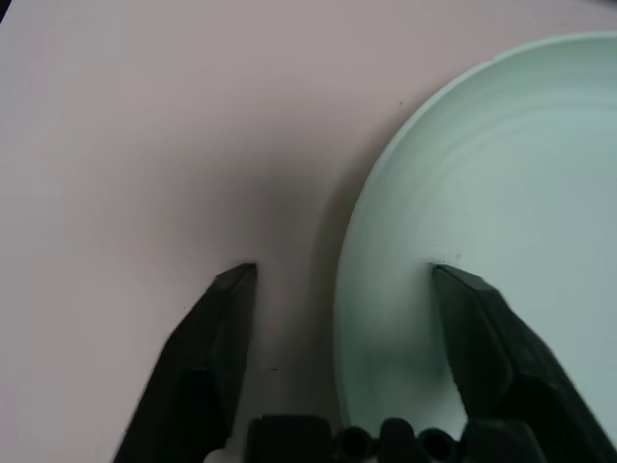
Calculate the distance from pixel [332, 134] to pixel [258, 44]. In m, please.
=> 0.046 m.
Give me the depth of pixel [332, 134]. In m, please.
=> 0.139 m.
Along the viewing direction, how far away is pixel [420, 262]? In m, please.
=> 0.129 m.
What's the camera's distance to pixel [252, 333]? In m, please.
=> 0.126 m.
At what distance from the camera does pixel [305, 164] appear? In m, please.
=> 0.136 m.
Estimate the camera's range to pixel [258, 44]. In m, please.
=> 0.144 m.
